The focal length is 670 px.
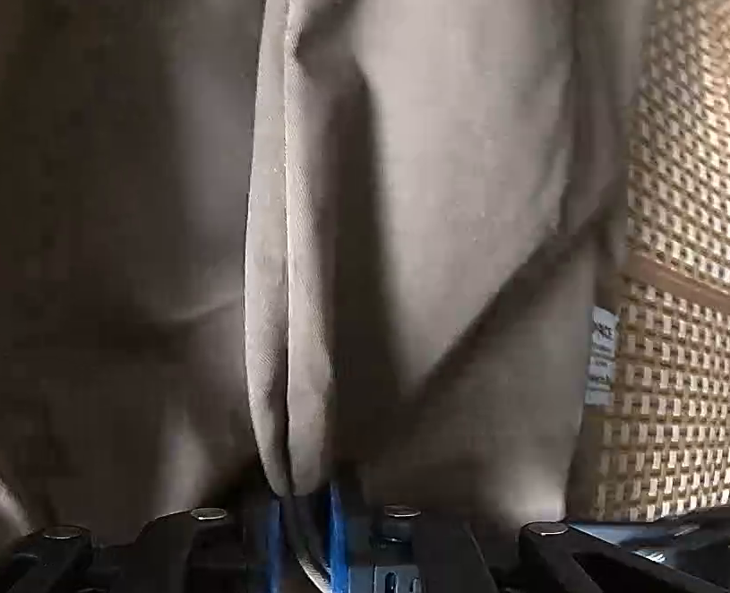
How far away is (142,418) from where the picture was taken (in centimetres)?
12.5

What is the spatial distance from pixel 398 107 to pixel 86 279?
2.78 inches

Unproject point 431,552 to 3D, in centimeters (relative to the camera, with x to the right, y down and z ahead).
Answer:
(1.0, 3.6, 9.0)

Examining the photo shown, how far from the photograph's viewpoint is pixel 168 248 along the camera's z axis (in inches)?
5.09

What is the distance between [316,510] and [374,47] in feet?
0.304

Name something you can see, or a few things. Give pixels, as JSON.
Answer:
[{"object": "woven tan-and-cream mat", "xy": [707, 219]}]

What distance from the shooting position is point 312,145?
0.120m

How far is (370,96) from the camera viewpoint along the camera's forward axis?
5.09 inches

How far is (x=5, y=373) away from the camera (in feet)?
0.364

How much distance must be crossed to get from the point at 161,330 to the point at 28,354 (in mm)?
27

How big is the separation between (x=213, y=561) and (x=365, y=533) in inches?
1.06

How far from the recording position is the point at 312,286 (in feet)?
0.402

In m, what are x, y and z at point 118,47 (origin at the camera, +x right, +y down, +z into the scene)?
(-0.049, -0.051, 0.122)

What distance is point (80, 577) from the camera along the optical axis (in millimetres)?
79

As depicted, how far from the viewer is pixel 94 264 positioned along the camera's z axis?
123mm
